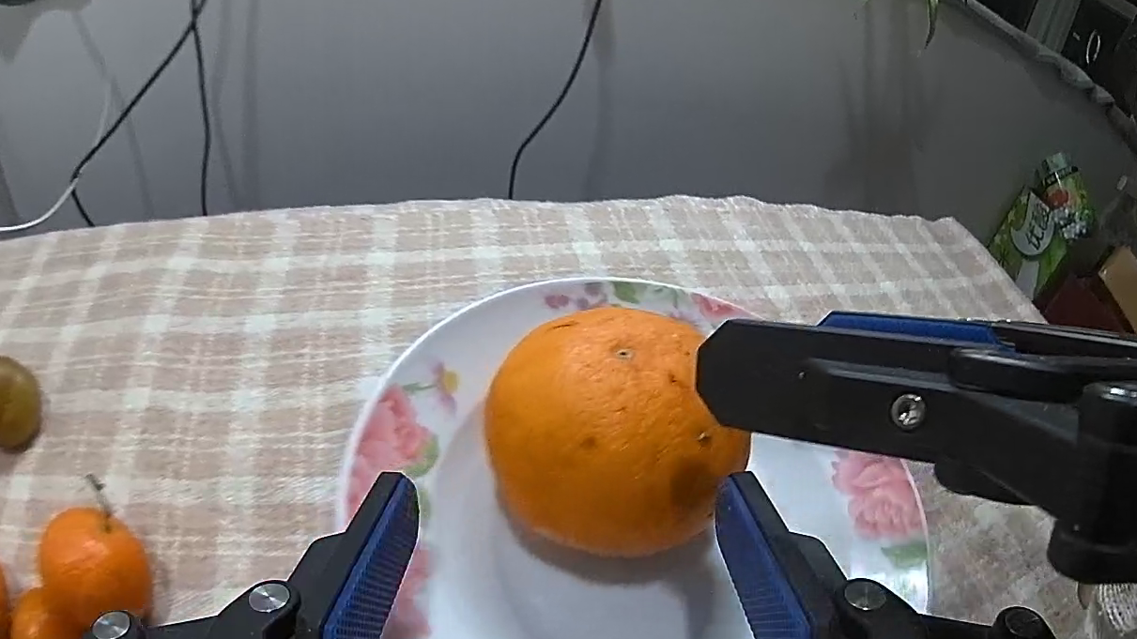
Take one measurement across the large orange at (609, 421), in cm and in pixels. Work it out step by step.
Real size ≈ 6.8 cm
Edges: (576, 313), (651, 554)
Size in the image = √((651 - 576)² + (554 - 313)²) = 252 px
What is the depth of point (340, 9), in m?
0.337
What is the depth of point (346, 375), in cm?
20.5
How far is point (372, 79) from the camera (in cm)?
38.2
